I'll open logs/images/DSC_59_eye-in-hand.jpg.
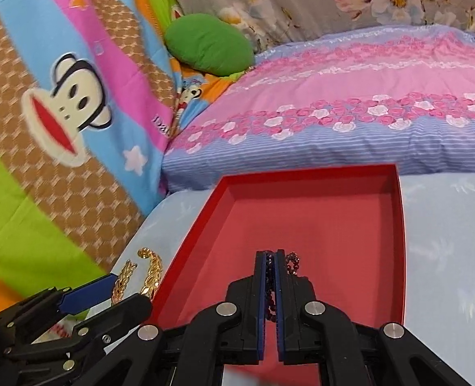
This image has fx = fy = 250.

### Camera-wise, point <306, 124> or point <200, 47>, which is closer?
It's point <306, 124>.

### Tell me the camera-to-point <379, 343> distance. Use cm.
It's about 5.8 centimeters away.

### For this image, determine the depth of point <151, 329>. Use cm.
Point <151, 329> sits about 6.9 centimeters away.

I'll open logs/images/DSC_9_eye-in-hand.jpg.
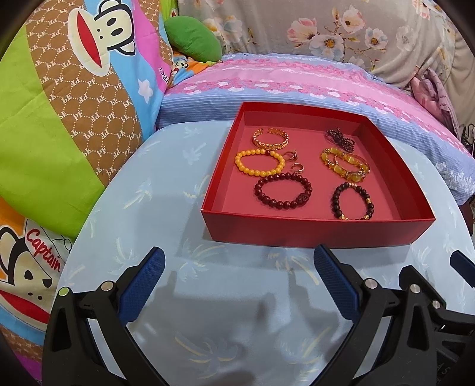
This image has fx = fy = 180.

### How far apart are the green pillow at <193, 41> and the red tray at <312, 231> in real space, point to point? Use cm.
Estimated: 85.9 centimeters.

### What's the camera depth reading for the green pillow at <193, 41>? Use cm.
Maybe 57.9 centimeters.

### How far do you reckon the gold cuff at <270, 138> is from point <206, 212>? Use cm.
Somewhere around 20.2 centimeters.

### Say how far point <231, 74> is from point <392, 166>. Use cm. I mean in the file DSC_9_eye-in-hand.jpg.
The distance is about 53.6 centimeters.

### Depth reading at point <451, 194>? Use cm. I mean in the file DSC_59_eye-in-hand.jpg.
It's roughly 22.6 centimeters from the lens.

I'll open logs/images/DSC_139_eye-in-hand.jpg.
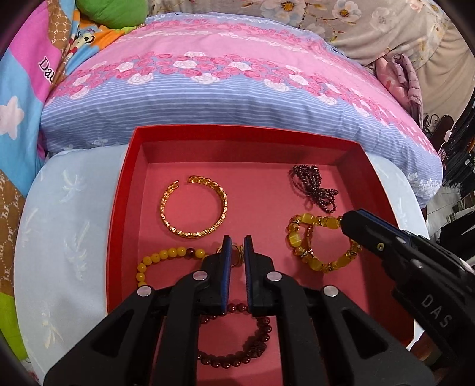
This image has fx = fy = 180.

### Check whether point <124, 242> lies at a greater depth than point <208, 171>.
Nope.

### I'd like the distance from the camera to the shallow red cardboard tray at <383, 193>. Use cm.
It's about 14.7 centimeters away.

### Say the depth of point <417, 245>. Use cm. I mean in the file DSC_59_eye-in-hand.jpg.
The camera is 20.9 centimeters from point <417, 245>.

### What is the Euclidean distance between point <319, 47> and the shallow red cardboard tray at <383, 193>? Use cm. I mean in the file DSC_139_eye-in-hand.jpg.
Approximately 75.8 centimeters.

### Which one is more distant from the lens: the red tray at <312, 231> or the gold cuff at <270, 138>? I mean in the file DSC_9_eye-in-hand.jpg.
It's the gold cuff.

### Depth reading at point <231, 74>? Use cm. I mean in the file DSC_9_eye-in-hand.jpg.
Roughly 51.3 centimeters from the viewpoint.

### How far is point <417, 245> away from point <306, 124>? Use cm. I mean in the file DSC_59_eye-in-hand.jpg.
My estimate is 28.0 centimeters.

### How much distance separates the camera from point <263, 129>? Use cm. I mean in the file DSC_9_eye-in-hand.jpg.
Point <263, 129> sits about 30.8 centimeters away.

